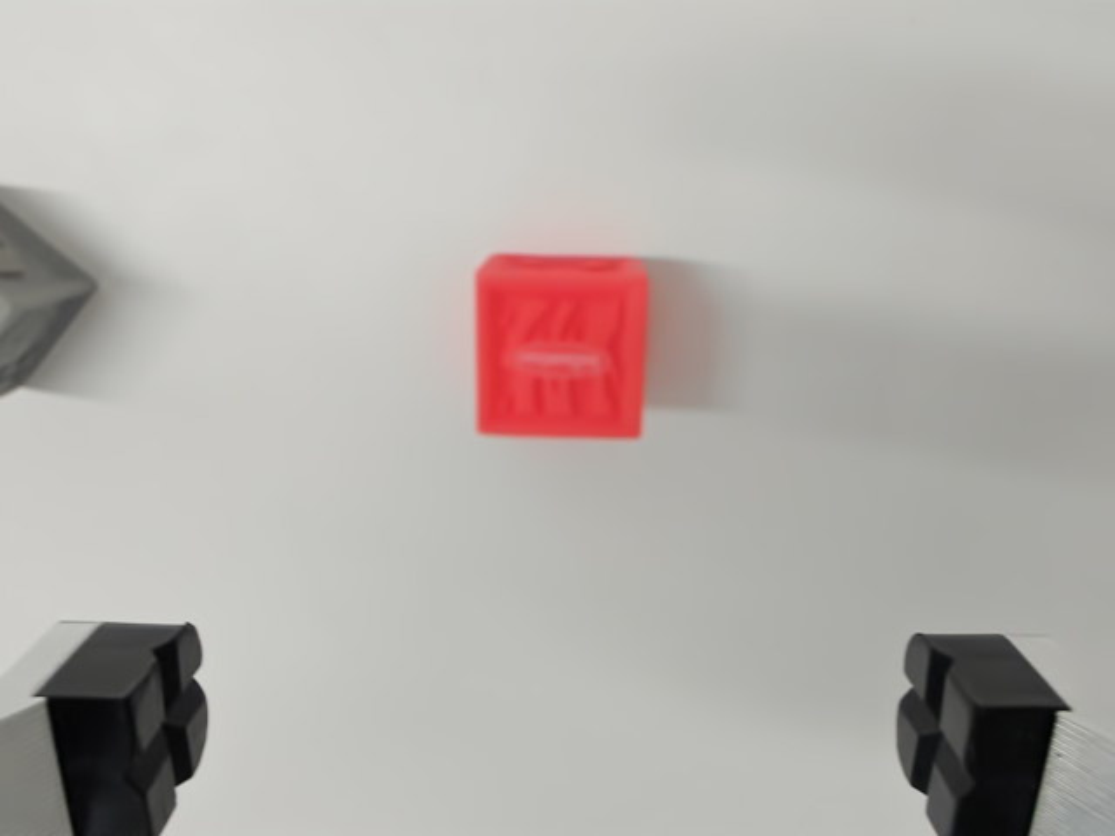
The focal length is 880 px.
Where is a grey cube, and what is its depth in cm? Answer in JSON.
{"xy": [44, 288], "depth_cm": 30.1}
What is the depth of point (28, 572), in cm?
35.9
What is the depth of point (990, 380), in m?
0.335
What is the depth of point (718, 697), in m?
0.373
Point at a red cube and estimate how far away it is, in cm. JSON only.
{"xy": [560, 317], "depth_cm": 27.8}
